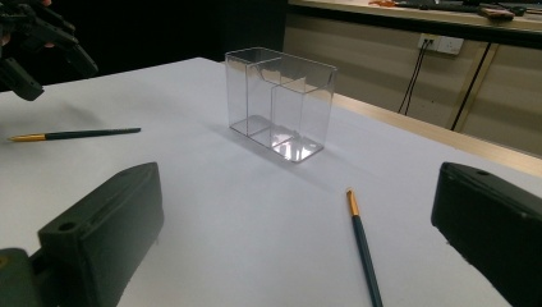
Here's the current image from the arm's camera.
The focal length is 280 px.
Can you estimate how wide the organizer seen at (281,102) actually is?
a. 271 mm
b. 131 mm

b

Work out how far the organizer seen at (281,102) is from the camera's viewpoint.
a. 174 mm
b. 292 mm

b

